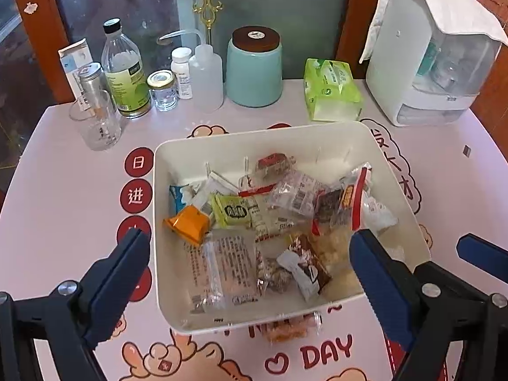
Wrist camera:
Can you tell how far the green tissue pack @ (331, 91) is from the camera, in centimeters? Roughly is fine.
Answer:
About 46 centimeters
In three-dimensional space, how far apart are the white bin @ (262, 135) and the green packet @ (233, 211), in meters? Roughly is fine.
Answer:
About 0.11 meters
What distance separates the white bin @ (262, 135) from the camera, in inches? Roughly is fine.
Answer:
About 15 inches
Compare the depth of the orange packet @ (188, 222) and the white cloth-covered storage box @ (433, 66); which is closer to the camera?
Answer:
The orange packet
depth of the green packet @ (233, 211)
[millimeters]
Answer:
About 347 millimeters
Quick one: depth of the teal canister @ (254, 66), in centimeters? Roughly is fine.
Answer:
About 45 centimeters
